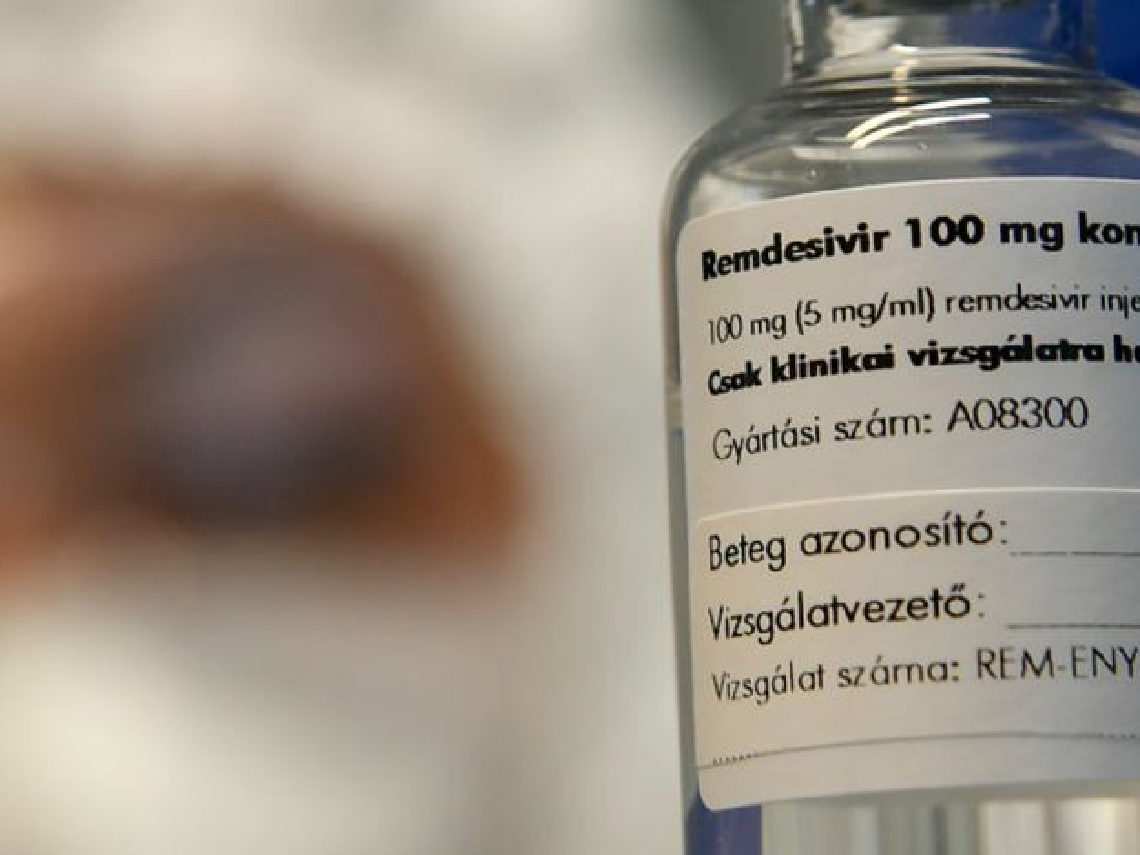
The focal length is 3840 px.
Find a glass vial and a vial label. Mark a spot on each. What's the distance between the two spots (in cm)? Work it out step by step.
Glass vial: at (965, 502), depth ≈ 18.3 cm
Vial label: at (967, 493), depth ≈ 18.3 cm
Offset in the image plane ≈ 0.0 cm
Depth offset = 18.3 - 18.3 = 0.0 cm
Distance = sqrt(offset in the image plane^2 + depth offset^2) = sqrt(0.0^2 + 0.0^2) = 0.0 cm
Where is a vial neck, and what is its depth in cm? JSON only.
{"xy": [938, 4], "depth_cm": 19.2}
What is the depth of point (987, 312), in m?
0.18
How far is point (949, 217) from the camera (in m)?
0.18
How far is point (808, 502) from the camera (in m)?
0.19
